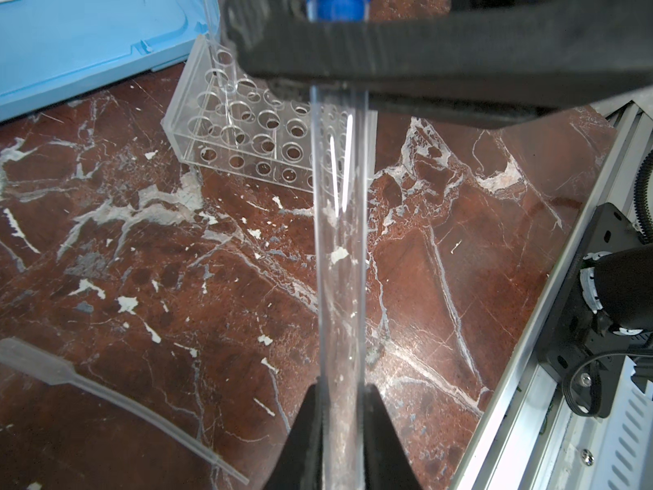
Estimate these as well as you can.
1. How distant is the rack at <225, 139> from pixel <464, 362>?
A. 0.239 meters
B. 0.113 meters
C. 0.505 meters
A
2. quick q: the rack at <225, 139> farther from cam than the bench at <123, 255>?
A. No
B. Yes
B
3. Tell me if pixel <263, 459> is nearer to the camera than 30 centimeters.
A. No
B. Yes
B
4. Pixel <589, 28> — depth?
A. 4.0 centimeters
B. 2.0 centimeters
A
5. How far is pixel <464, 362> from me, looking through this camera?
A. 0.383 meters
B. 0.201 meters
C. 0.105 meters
B
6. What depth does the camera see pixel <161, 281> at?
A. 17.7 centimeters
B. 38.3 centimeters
A
